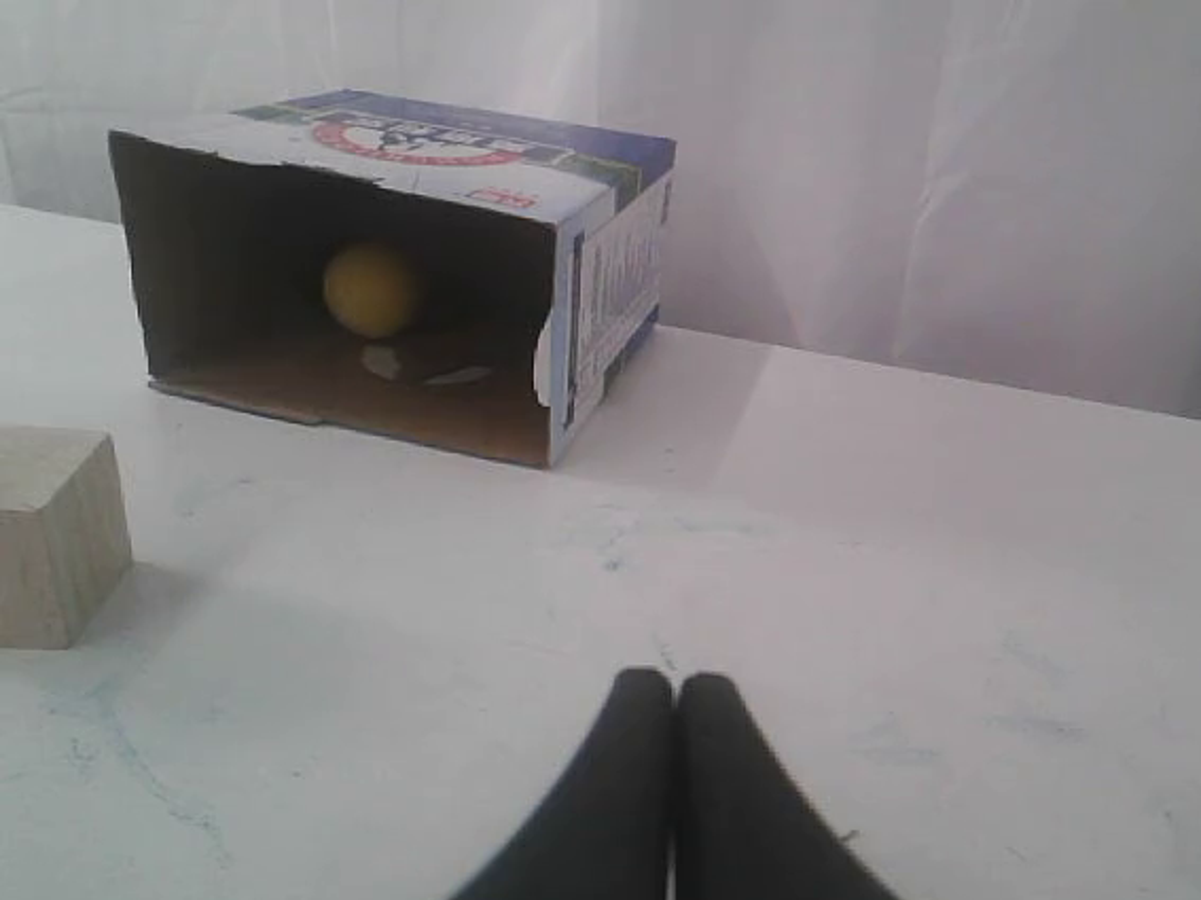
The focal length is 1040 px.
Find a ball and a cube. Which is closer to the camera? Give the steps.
Ball: pixel (371, 289), depth ≈ 67.9 cm
Cube: pixel (54, 536), depth ≈ 37.8 cm
Compare the depths: 37.8 < 67.9
Closer: cube
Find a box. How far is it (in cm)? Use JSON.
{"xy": [604, 263], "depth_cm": 57.3}
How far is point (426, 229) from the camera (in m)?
0.723
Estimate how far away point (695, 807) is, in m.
0.088
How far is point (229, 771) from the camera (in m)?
0.354
